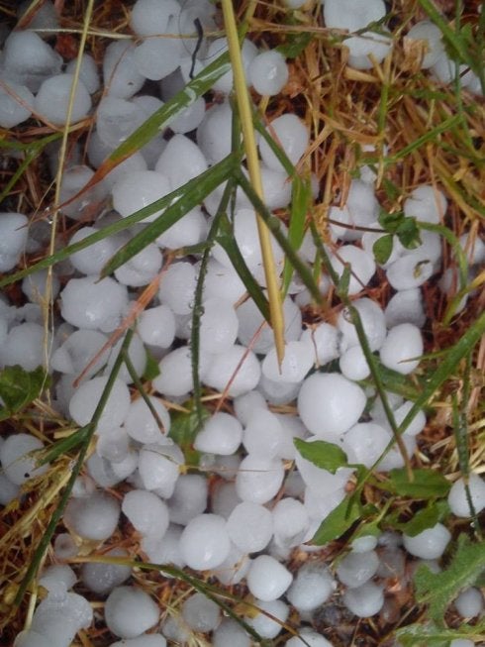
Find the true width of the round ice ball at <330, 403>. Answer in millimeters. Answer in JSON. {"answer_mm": 14}
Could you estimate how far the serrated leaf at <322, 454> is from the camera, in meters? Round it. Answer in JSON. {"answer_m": 0.25}
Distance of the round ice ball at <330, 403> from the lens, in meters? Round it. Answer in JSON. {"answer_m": 0.25}
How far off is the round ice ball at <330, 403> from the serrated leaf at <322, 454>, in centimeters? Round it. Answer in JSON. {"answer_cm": 1}
